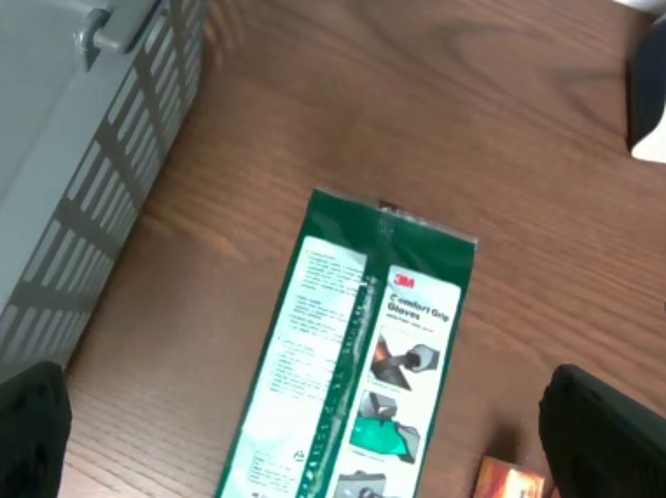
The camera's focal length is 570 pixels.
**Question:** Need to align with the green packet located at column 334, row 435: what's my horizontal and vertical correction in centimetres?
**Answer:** 2.4cm right, then 26.0cm down

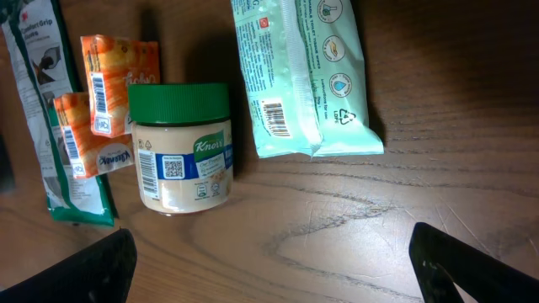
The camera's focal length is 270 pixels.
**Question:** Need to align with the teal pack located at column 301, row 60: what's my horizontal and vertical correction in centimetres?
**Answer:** 1.9cm right, then 5.4cm up

